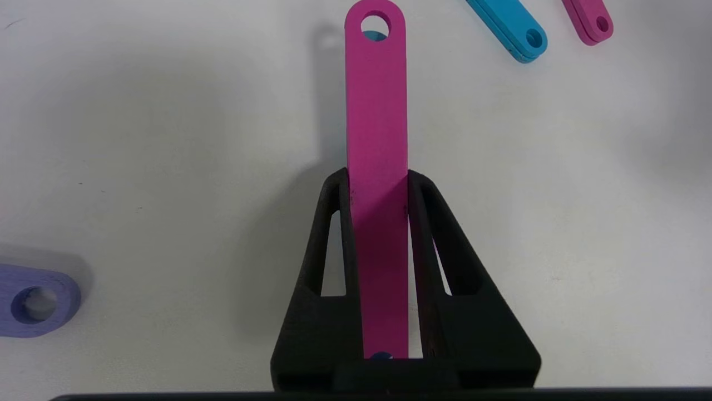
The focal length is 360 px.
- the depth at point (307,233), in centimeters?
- 13.5 centimeters
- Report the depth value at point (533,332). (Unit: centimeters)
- 16.1 centimeters
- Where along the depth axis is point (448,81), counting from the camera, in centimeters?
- 16.5 centimeters
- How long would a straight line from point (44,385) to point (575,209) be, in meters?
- 0.222 meters
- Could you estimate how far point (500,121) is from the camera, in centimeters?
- 17.2 centimeters
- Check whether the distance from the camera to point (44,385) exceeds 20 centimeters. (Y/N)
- N
